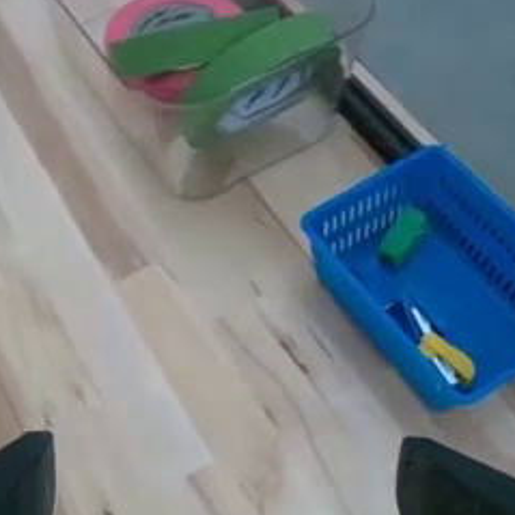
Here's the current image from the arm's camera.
From the look of it, the blue basket is 18.3 inches from the camera.
The longest side of the tape @ [279, 61] is approximately 4.2 inches.
Seen from the camera, the tape @ [279, 61] lies at a depth of 17.0 inches.
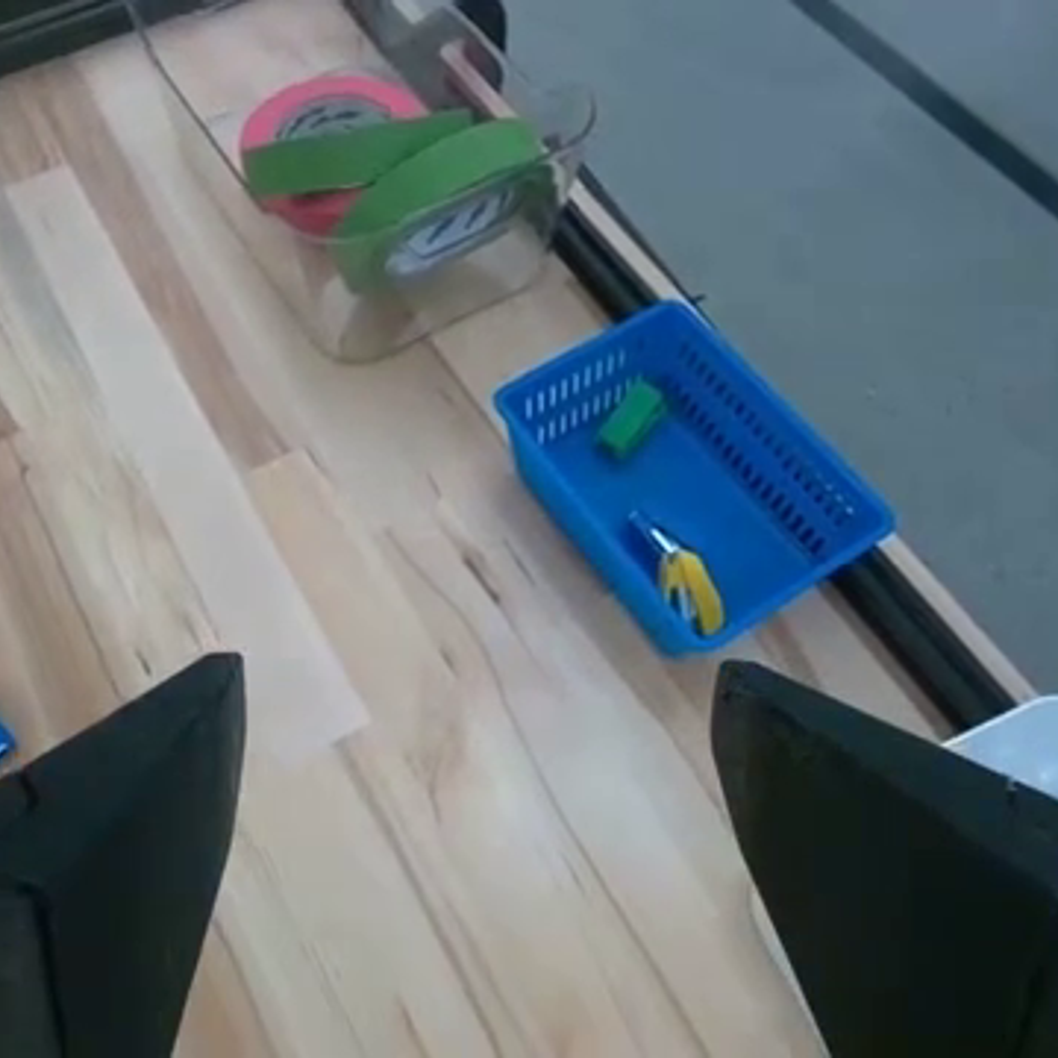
From the look of it, the tape @ [407, 230] is 17.9 inches from the camera.
Seen from the camera, the blue basket lies at a depth of 18.9 inches.
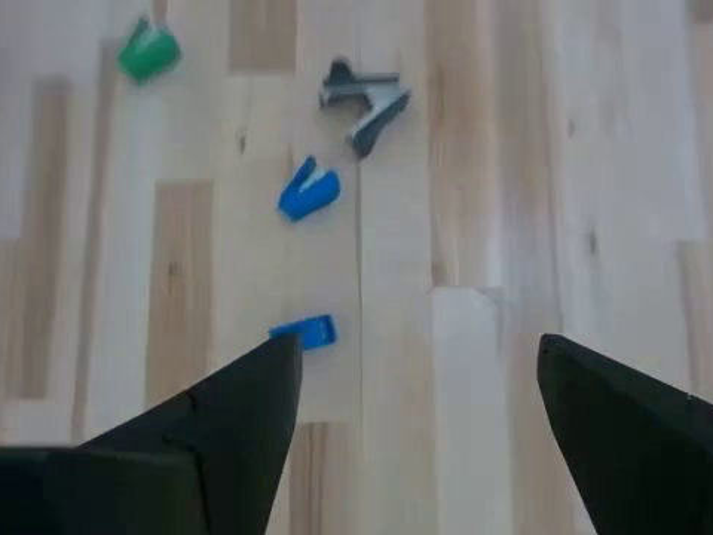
From the look of it, the blue stapler @ [311, 190] is 11.6 inches from the camera.
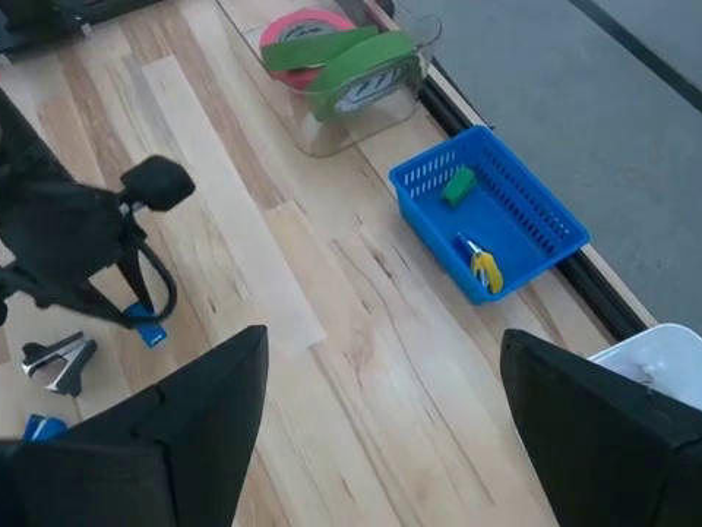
From the look of it, the blue basket is 18.6 inches from the camera.
